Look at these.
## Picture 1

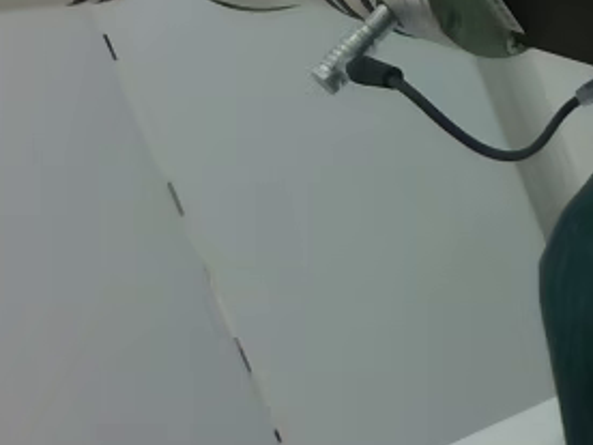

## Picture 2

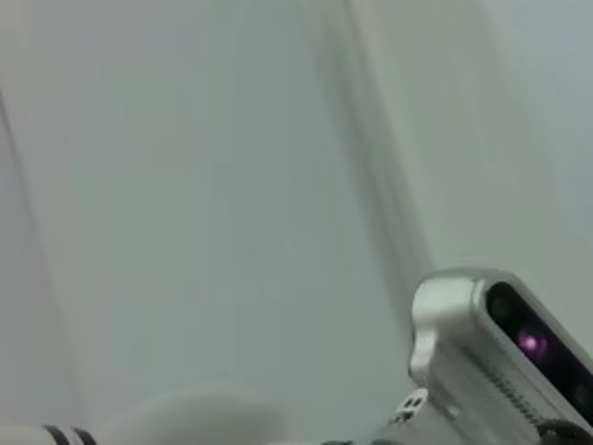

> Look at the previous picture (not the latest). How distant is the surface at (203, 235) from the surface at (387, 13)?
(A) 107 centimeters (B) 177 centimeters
(A) 107 centimeters
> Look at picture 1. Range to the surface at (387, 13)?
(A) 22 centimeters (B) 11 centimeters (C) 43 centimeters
(C) 43 centimeters
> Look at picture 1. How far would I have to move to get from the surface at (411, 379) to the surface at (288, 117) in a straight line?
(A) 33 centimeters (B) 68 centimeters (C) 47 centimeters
(A) 33 centimeters
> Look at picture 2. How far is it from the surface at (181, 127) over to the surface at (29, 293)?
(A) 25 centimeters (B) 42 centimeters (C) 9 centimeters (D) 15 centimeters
(A) 25 centimeters
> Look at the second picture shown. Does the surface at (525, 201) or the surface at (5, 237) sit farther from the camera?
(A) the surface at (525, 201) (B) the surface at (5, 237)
(B) the surface at (5, 237)
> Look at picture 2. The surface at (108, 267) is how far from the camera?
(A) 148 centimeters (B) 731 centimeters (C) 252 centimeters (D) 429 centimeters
(A) 148 centimeters
